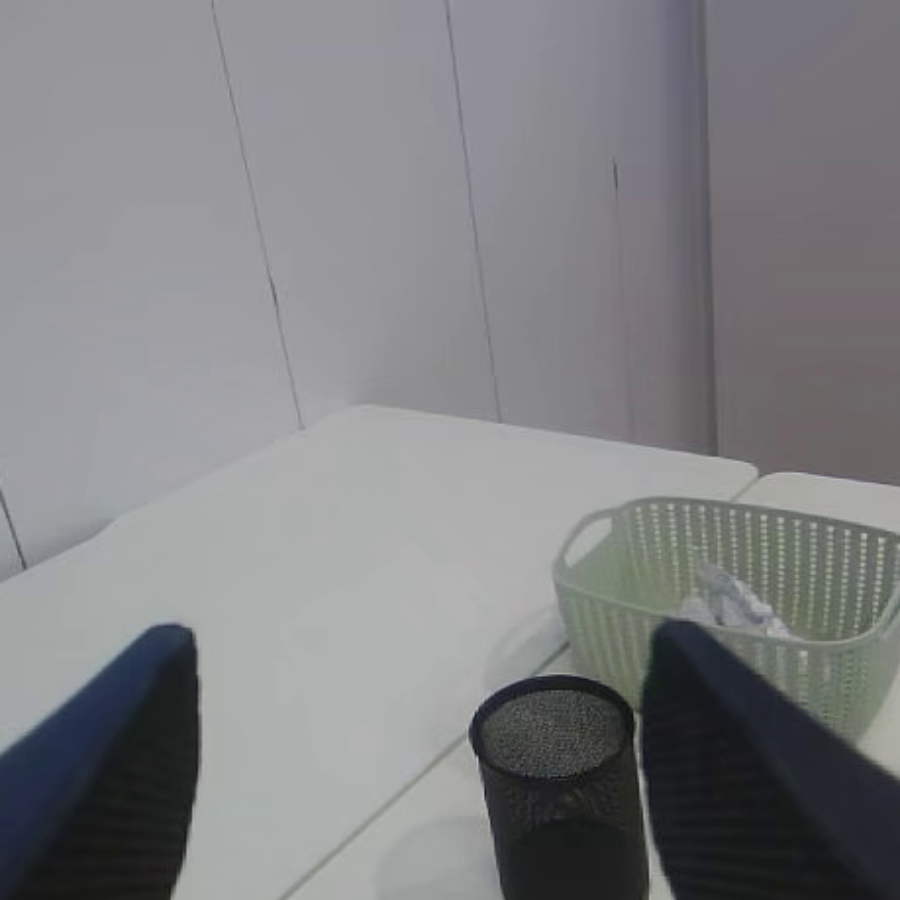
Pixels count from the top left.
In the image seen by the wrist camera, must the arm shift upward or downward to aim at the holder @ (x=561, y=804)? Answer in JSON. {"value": "down"}
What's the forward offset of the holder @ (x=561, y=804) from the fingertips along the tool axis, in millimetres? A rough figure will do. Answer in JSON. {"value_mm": 278}
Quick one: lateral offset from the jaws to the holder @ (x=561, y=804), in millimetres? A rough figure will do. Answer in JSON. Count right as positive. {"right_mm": 73}
